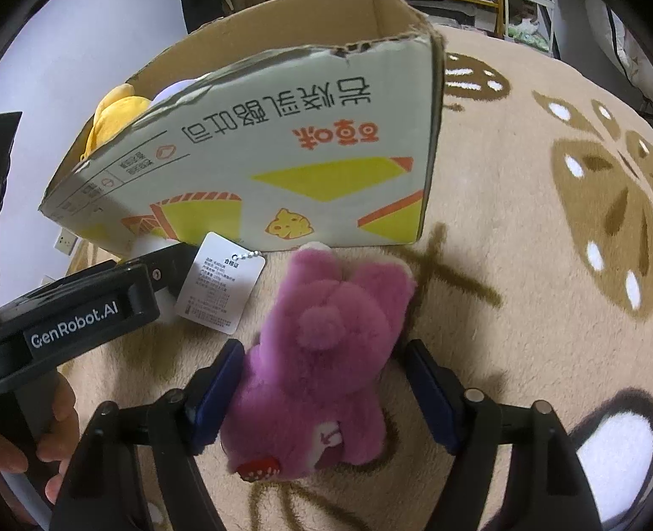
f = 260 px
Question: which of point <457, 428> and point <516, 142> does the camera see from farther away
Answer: Point <516, 142>.

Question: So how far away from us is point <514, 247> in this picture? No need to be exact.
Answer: 0.12 meters.

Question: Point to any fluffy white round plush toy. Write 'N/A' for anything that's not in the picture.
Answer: N/A

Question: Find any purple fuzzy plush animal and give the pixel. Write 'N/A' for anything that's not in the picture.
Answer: <325, 358>

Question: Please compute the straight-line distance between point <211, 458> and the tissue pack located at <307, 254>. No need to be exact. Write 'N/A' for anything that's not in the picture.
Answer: N/A

